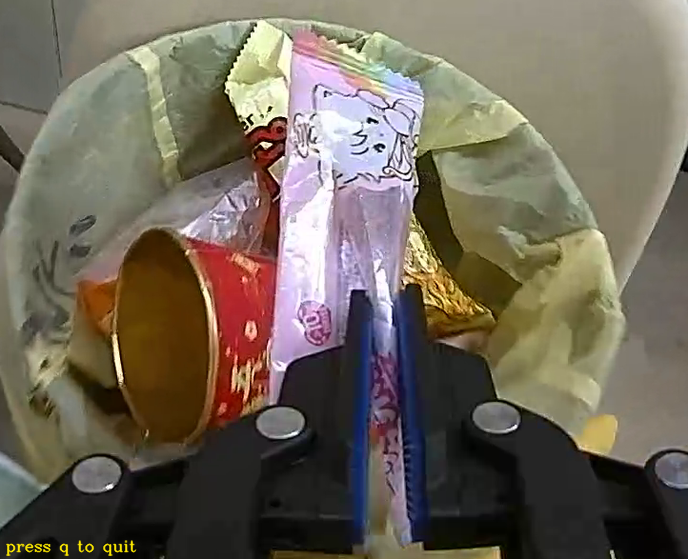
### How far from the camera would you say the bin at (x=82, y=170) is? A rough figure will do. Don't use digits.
eight inches

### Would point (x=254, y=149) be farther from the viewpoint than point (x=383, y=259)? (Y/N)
Y

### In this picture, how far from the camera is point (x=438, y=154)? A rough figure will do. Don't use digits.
ten inches

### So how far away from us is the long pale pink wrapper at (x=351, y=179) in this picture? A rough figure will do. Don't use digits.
five inches

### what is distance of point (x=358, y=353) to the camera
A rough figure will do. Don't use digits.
four inches

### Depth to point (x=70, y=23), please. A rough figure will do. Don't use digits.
thirty-three inches

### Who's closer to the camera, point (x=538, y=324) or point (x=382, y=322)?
point (x=382, y=322)

